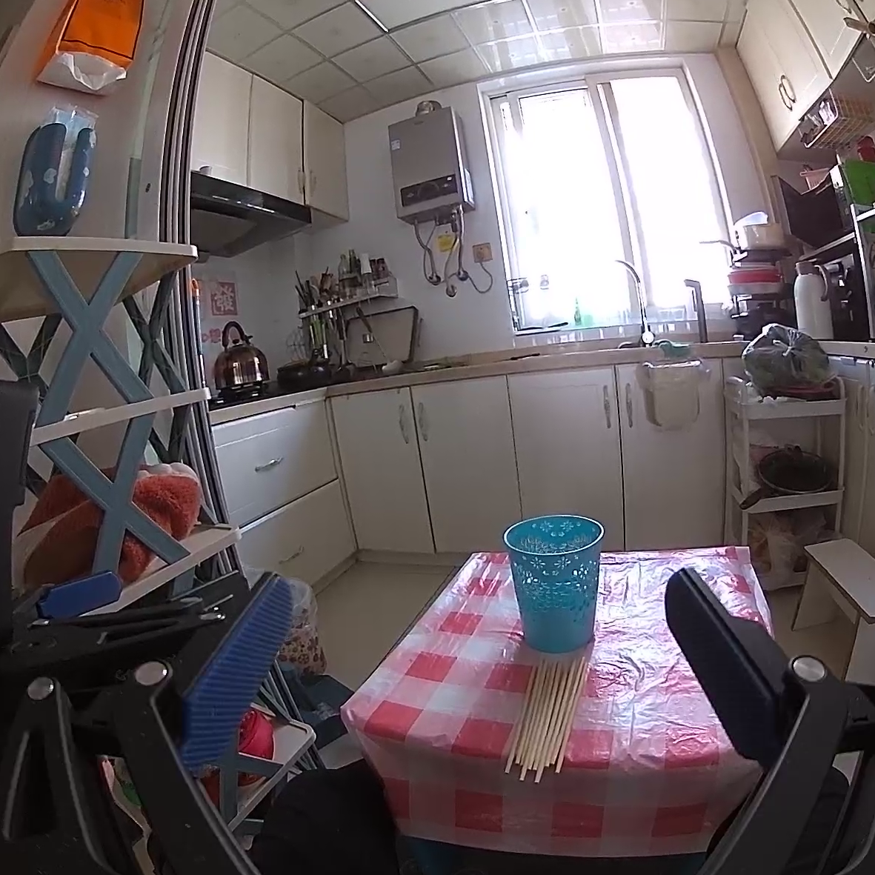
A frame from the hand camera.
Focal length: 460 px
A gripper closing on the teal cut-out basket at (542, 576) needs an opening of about eleven centimetres.
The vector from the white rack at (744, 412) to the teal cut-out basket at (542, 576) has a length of ninety-two centimetres.
